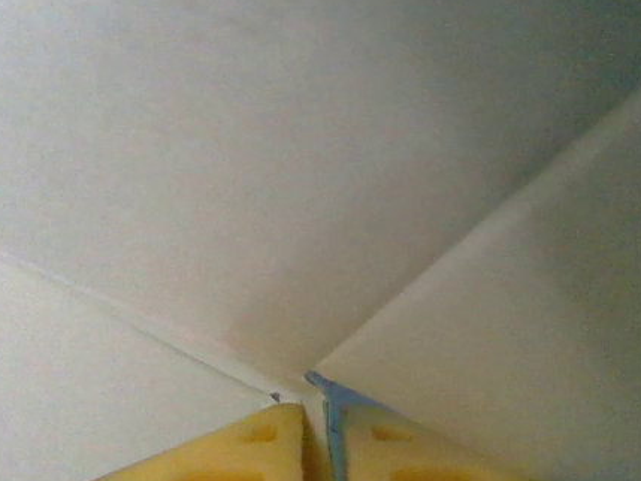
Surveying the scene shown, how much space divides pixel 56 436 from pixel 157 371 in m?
0.023

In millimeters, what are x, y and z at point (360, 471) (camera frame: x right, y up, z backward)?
(5, -27, -70)

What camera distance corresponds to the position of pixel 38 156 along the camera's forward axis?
0.108 meters

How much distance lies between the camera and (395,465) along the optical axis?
72 millimetres

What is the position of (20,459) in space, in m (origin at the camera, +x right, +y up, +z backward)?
(-0.057, -0.042, -0.112)

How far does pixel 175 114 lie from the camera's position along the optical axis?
0.105 meters

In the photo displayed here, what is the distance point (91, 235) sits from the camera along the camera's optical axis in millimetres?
110

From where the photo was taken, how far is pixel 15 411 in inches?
4.38

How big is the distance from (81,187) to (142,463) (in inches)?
2.24

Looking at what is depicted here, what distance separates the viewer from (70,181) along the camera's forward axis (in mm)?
108

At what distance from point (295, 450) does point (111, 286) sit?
0.054 metres

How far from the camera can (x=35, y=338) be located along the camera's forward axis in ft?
0.362

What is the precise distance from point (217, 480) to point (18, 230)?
6.5cm

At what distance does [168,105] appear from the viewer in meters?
0.105

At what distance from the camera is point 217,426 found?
11.4cm

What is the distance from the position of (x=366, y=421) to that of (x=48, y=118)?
0.078m

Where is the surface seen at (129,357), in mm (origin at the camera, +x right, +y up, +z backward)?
(-36, -22, -112)

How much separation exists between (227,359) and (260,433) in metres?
0.031
